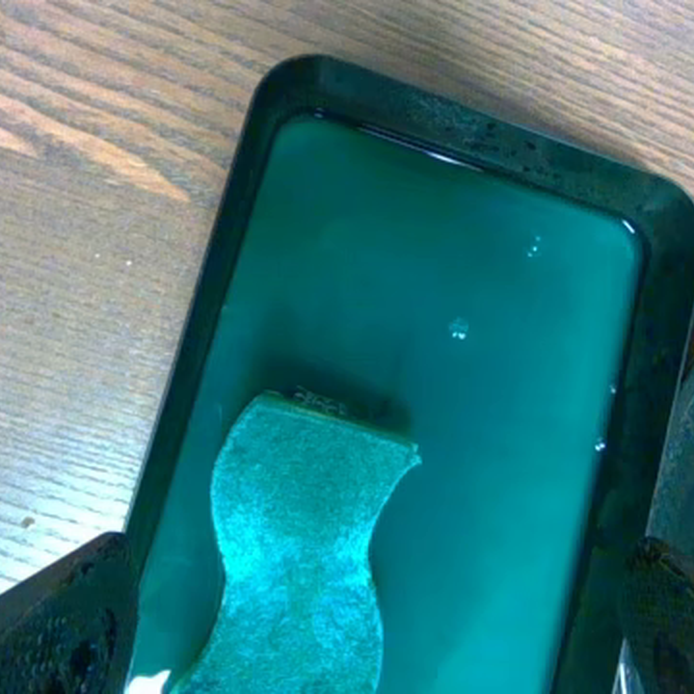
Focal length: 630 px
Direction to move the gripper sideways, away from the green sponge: right.
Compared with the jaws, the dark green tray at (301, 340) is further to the left in the image.
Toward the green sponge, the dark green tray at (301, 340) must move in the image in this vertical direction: down.
